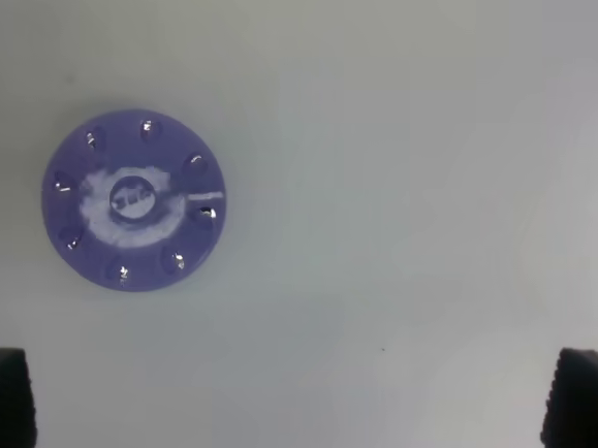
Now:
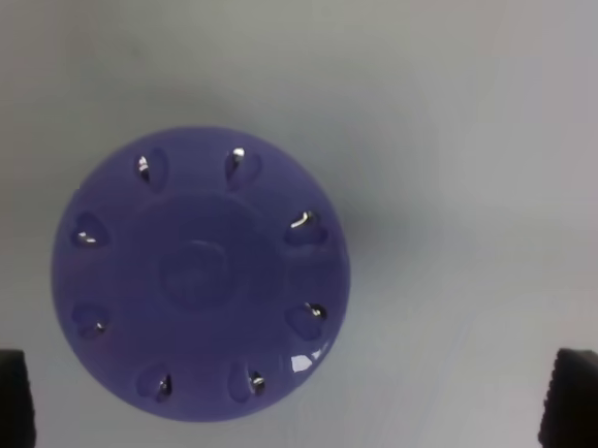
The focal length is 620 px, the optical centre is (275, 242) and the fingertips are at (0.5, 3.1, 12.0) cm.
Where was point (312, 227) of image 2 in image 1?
[198, 162]
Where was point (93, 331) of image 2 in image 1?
[73, 244]
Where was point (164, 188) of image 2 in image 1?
[105, 150]
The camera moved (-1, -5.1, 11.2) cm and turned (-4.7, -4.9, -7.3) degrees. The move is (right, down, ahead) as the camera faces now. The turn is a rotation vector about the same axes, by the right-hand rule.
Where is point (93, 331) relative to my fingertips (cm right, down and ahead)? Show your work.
Match in image 1: (73, 244)
Lens distortion: small
Without the rotation = (73, 244) rotated by (4.7, 4.9, 7.3) degrees = (134, 172)
Disparity in y = 172 - 331 = -159 px
Pixels from centre = 172 - 242 = -70 px
Depth = (focal length · move down - pixels from centre · move ahead) / disparity = (620 · (-5.1) - (-70) · 11.2) / (-159) = (-3162 - (-784)) / (-159) = -2378 / (-159) = 15.0 cm
Right of the camera = (x - centre x) · depth / focal length = (93 - 275) · 15.0 / 620 = -4.4 cm
Down from the camera = (y - centre y) · depth / focal length = (331 - 242) · 15.0 / 620 = 2.2 cm
From the fingertips = (right, down, depth) - fingertips = (-4.4, 2.2, 15.0) - (0.5, 3.1, 12.0) = (-4.9, -0.9, 3.0) cm
Between the fingers? no
